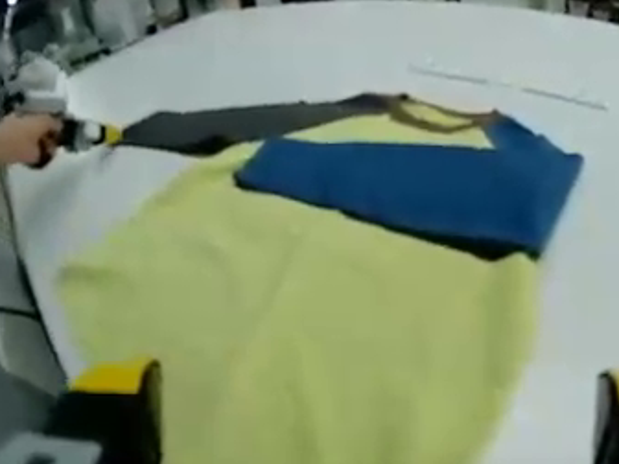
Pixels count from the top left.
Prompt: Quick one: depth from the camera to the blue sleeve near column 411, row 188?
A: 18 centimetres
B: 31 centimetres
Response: B

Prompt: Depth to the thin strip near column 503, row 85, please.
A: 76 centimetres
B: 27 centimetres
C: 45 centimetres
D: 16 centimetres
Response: C

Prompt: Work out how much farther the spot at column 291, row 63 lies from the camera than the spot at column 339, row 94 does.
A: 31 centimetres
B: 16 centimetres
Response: B

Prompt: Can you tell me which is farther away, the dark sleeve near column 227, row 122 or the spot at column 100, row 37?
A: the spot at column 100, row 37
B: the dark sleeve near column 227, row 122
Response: A

